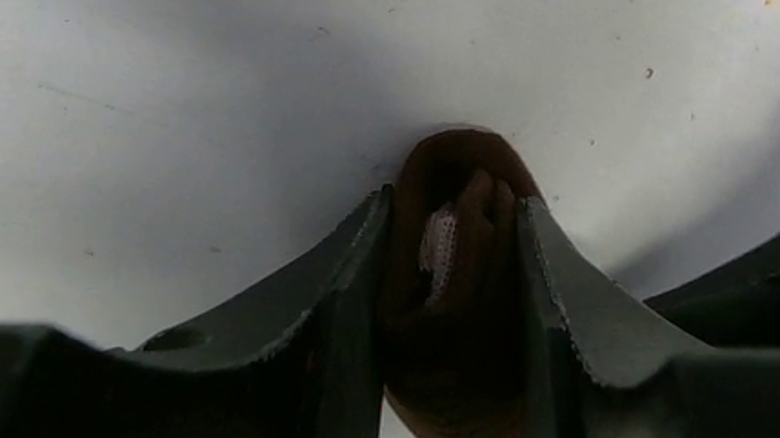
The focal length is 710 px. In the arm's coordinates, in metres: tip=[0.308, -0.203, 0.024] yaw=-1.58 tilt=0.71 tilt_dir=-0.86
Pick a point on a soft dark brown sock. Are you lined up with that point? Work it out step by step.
Soft dark brown sock: at (450, 326)
Where the gripper would land if it went straight down: (458, 210)
Gap right in the image: about -0.013 m
Gap up in the image: about -0.012 m
Image right, in the arm's axes = (cos(yaw), sin(yaw)) = (cos(-1.58), sin(-1.58)) = (-0.009, -1.000)
Image up, in the arm's axes = (-sin(yaw), cos(yaw)) = (1.000, -0.009)
Move = gap right * image right + gap up * image up = -0.013 * (-0.009, -1.000) + (-0.012) * (1.000, -0.009) = (-0.012, 0.013) m
New position = tip + move = (0.308, -0.203) + (-0.012, 0.013) = (0.296, -0.190) m
Length of the move = sqrt((-0.012)^2 + 0.013^2) = 0.018 m
Lined up (within 0.02 m)? 0.018 < 0.02, so yes
